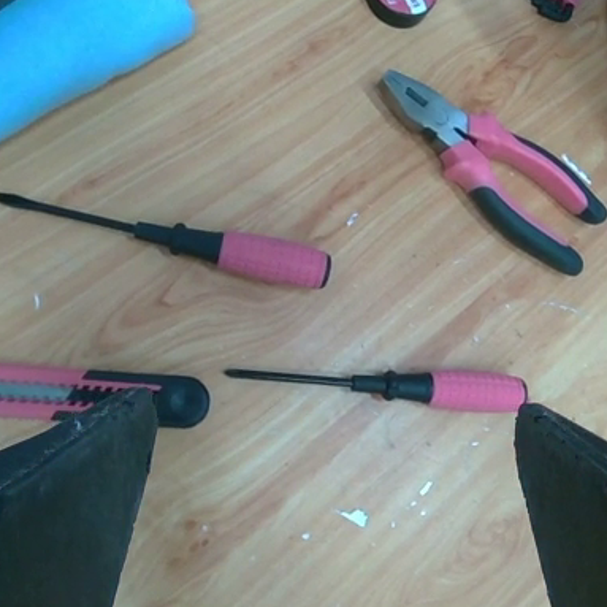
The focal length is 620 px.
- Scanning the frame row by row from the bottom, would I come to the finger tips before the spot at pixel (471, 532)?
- No.
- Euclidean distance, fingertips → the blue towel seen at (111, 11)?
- Roughly 241 millimeters.
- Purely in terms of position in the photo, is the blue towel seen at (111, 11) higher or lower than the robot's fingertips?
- Higher.
